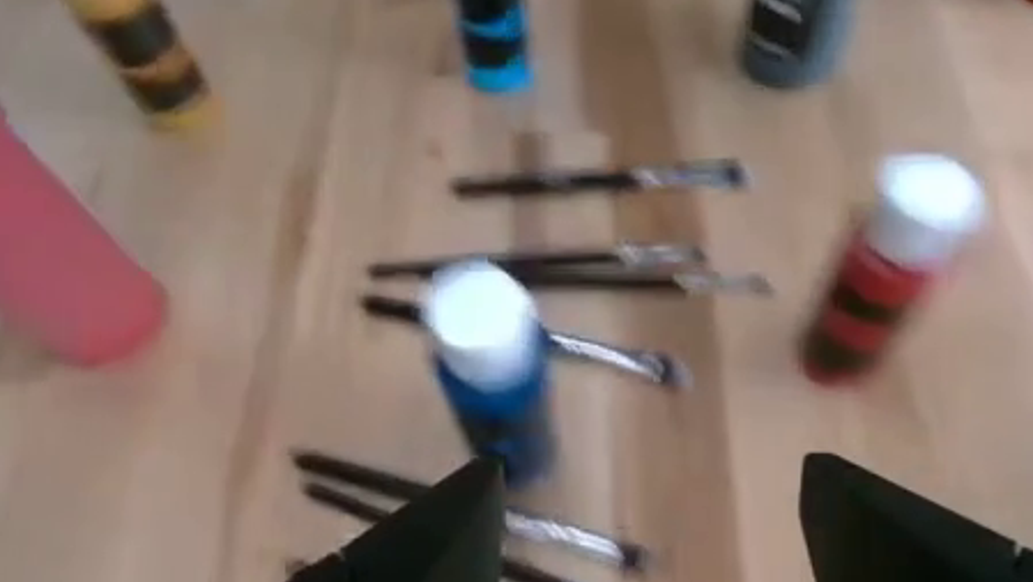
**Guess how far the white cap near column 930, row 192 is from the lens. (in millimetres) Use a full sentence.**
From the viewpoint of this photo, the white cap near column 930, row 192 is 211 millimetres away.

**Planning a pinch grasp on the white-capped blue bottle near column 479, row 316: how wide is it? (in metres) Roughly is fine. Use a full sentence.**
Width-wise, the white-capped blue bottle near column 479, row 316 comes in at 0.03 metres.

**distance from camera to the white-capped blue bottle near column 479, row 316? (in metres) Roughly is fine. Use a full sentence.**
In camera coordinates, the white-capped blue bottle near column 479, row 316 has a depth of 0.19 metres.

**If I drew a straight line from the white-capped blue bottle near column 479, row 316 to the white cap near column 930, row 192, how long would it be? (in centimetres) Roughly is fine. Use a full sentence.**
The real-world distance between the white-capped blue bottle near column 479, row 316 and the white cap near column 930, row 192 is approximately 13 centimetres.

